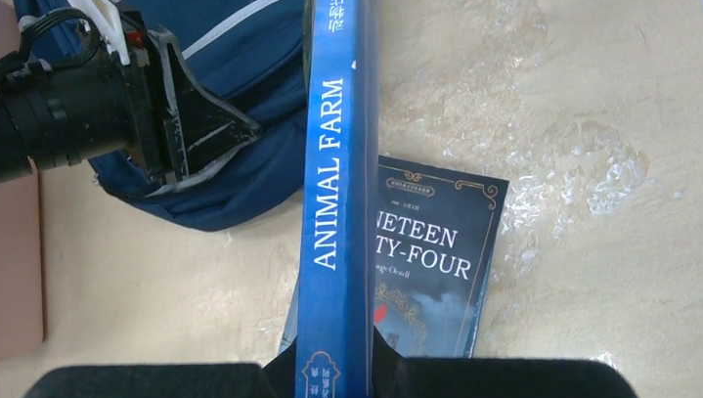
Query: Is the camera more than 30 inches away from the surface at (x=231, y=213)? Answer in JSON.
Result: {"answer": false}
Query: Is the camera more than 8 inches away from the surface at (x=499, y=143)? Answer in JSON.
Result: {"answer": true}
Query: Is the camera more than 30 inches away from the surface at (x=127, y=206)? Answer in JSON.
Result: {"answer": false}
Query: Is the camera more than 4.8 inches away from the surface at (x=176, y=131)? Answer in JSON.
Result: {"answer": true}
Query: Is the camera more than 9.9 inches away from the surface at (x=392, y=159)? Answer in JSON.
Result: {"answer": true}
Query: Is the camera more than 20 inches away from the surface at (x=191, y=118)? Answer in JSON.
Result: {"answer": false}
